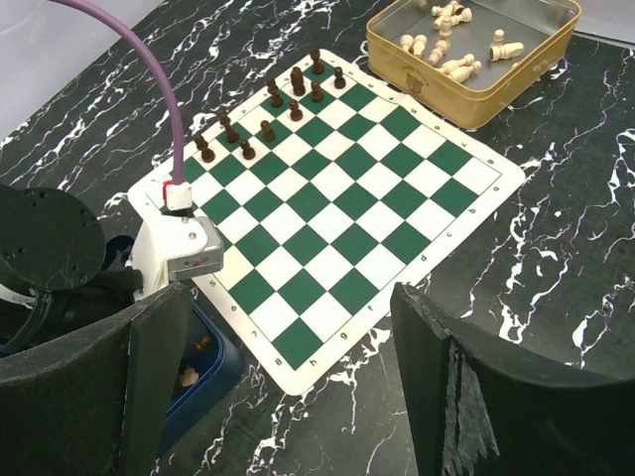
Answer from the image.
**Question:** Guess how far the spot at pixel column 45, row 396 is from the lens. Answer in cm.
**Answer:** 6.7 centimeters, roughly.

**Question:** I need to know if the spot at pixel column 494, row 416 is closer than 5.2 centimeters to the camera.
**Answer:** No

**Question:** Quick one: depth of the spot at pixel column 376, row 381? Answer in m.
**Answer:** Estimated at 0.381 meters.

